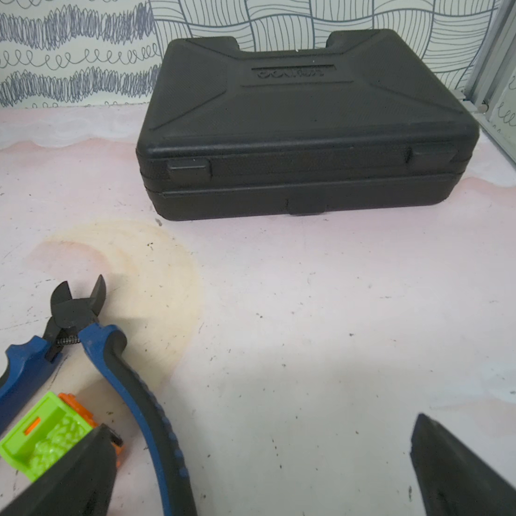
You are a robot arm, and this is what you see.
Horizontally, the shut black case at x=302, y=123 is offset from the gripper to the right.
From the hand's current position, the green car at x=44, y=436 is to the left.
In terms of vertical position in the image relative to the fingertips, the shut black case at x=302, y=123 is further up.
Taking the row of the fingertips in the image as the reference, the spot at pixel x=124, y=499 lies below it.
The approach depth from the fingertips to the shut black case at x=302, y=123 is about 0.164 metres.
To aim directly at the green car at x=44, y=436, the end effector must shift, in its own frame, down.
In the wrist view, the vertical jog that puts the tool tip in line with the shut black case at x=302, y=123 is 0.071 metres up.
